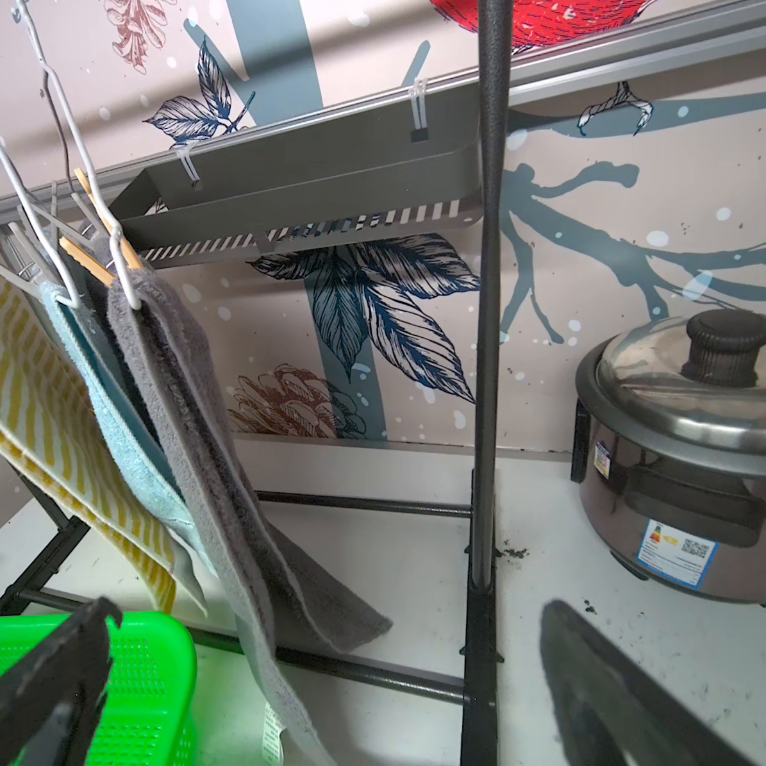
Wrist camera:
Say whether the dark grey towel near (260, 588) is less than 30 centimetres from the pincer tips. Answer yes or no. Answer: yes
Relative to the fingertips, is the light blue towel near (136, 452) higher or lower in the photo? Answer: higher
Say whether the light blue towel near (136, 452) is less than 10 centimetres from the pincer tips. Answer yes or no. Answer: no
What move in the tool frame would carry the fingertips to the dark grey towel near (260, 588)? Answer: 4.0 centimetres to the left; 13.7 centimetres down; 11.9 centimetres forward
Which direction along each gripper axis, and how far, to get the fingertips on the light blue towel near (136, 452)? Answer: 11.6 centimetres to the left; 6.9 centimetres down; 15.4 centimetres forward
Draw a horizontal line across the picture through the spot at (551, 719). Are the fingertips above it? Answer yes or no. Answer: yes
